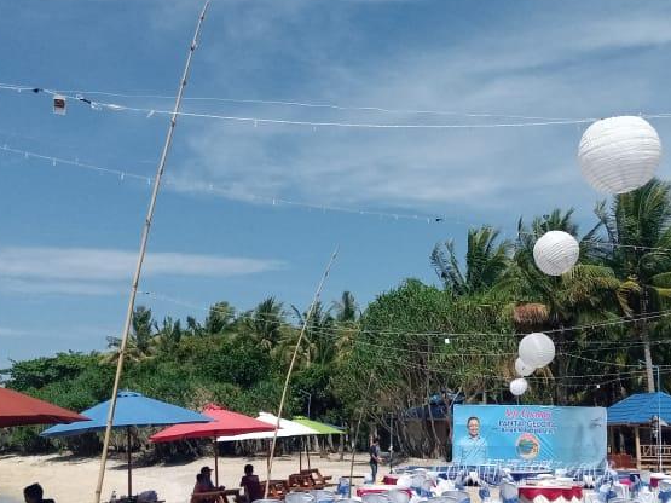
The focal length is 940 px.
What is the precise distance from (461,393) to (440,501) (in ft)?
73.0

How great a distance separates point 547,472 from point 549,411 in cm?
214

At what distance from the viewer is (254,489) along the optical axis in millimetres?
15723

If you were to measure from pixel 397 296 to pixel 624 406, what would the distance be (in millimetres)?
13114

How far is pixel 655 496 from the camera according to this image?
15699 mm

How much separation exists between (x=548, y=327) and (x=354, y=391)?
27.9 feet

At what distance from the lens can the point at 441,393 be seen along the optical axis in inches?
1352

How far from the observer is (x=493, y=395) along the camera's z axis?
119 feet

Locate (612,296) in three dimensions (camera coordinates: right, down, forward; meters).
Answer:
(9.58, 1.56, 31.69)

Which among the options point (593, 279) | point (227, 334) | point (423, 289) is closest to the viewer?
point (593, 279)

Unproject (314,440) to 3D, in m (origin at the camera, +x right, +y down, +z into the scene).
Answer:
(-1.05, 9.75, 47.92)

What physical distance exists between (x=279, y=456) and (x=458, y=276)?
11.9 metres

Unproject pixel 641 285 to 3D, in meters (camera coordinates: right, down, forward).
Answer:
(10.45, 1.16, 31.23)

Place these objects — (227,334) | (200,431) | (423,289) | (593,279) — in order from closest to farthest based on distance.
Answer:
(200,431)
(593,279)
(423,289)
(227,334)

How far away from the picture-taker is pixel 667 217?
31.2m

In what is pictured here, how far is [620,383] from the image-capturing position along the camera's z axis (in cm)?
3560

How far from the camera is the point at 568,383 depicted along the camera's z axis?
34624mm

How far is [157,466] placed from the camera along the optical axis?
130 ft

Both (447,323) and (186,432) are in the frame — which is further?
(447,323)

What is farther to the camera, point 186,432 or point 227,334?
point 227,334

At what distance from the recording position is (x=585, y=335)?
33050 millimetres

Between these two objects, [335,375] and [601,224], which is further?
[335,375]

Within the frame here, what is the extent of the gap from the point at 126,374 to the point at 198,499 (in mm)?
36811
